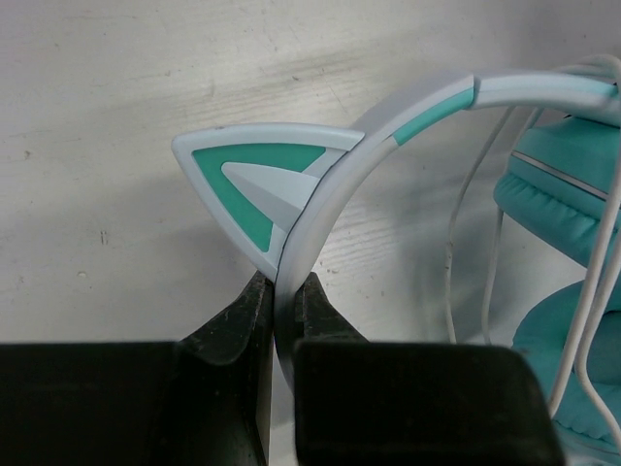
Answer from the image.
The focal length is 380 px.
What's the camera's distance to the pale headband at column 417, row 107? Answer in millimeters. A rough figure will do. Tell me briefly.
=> Estimated at 98 millimetres.
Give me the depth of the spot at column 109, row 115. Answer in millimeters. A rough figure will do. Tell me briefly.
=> That's 164 millimetres.
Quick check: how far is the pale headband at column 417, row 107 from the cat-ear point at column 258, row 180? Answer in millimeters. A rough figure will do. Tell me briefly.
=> Close to 47 millimetres.
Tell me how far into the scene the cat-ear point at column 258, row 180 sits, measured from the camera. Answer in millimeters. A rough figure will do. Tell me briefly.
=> Somewhere near 110 millimetres.
